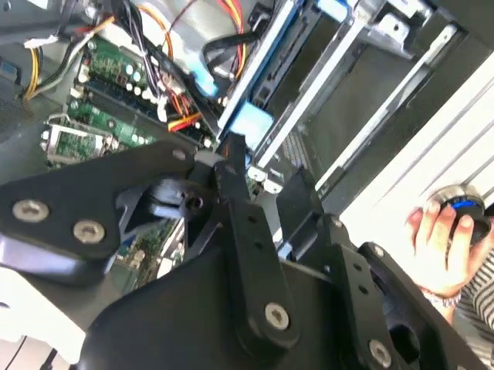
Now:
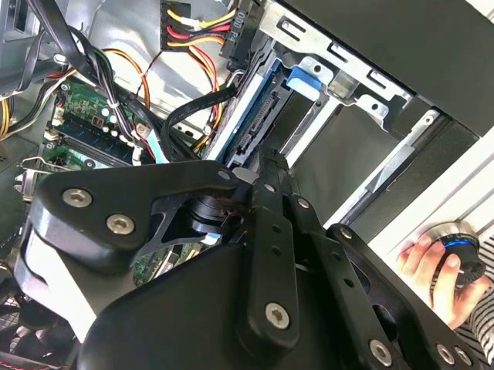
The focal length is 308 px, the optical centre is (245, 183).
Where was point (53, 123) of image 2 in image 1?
[80, 80]
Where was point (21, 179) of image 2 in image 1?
[46, 137]
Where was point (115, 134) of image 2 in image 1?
[138, 91]
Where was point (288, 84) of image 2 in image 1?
[318, 5]
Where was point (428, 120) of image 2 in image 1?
[445, 37]
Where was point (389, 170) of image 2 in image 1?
[409, 89]
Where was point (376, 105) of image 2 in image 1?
[397, 26]
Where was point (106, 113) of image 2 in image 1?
[130, 71]
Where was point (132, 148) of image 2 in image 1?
[155, 104]
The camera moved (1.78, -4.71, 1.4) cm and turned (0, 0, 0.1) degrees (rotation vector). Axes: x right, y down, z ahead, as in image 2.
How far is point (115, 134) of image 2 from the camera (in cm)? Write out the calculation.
Same point in image 1: (138, 91)
Lens distortion: small
With the camera's turn undone = (138, 91) rotated by (0, 0, -0.1) degrees = (138, 91)
Parallax in y = 91 − 134 = -43 px
Pixels from centre = 91 − 183 = -92 px
Depth = (focal length × move down − pixels from centre × move ahead) ÷ parallax = (308 × (-4.71) − (-92) × 1.4) ÷ (-43) = (-1450.68 − (-128.8)) ÷ (-43) = -1321.88 ÷ (-43) = 30.7 cm
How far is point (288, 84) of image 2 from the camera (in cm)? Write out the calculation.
Same point in image 1: (318, 5)
Lens distortion: small
With the camera's turn undone = (318, 5) rotated by (0, 0, -0.1) degrees = (318, 5)
Parallax in y = 5 − 84 = -79 px
Pixels from centre = 5 − 183 = -178 px
Depth = (focal length × move down − pixels from centre × move ahead) ÷ parallax = (308 × (-4.71) − (-178) × 1.4) ÷ (-79) = (-1450.68 − (-249.2)) ÷ (-79) = -1201.48 ÷ (-79) = 15.2 cm
